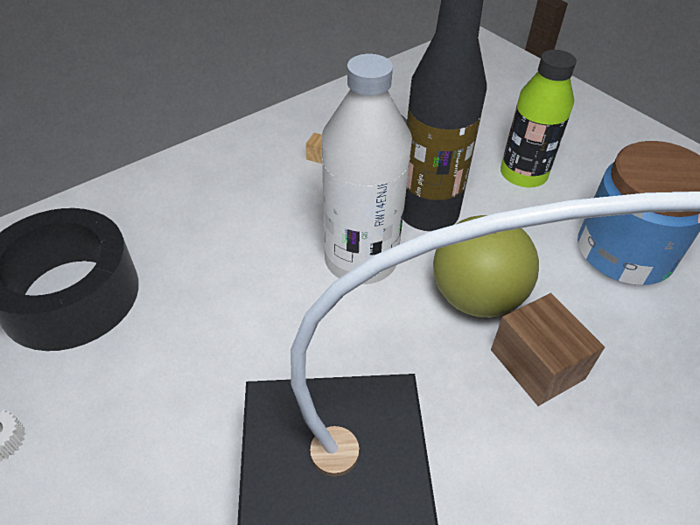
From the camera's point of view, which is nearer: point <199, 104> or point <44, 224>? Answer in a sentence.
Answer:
Looking at point <199, 104> and point <44, 224>, what sits nearer the lens is point <44, 224>.
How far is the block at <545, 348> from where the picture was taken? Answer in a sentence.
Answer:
In this image, the depth of the block at <545, 348> is roughly 417mm.
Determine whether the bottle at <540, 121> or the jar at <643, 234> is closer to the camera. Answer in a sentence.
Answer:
Comparing the bottle at <540, 121> and the jar at <643, 234>, the smaller distance from the camera belongs to the jar.
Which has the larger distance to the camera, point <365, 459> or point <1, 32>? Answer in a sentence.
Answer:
Looking at point <365, 459> and point <1, 32>, the one further back is point <1, 32>.
